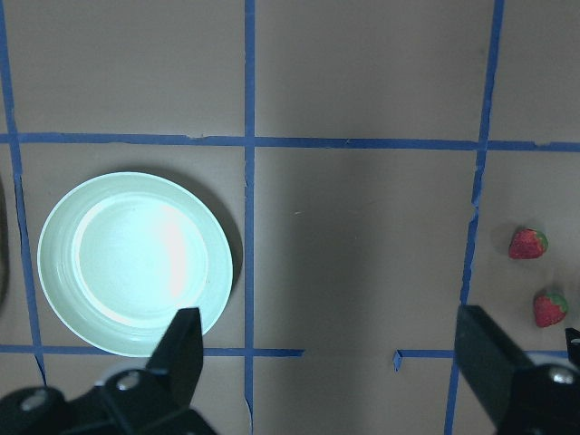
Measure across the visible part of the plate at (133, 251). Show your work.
Actual span: about 19.3 cm
Opposite edges: (47, 296), (220, 226)
Span in the image = sqrt((220 - 47)^2 + (296 - 226)^2) = 187 px
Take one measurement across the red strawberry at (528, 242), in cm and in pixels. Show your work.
Actual span: about 3.1 cm
Opposite edges: (528, 228), (528, 258)
Span in the image = 258 - 228 = 30 px
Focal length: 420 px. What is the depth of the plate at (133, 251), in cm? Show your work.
Depth = focal length * actual span / span in the image = 420 * 19.3 / 187 = 43.3 cm
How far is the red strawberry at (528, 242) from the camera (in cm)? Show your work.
Depth = focal length * actual span / span in the image = 420 * 3.1 / 30 = 43.4 cm
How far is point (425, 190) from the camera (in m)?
0.44
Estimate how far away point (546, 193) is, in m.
0.44
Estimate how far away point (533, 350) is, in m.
0.48
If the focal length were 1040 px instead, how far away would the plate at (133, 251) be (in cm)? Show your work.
Depth = focal length * actual span / span in the image = 1040 * 19.3 / 187 = 107.3 cm
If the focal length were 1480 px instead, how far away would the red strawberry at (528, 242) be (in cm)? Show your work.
Depth = focal length * actual span / span in the image = 1480 * 3.1 / 30 = 152.9 cm
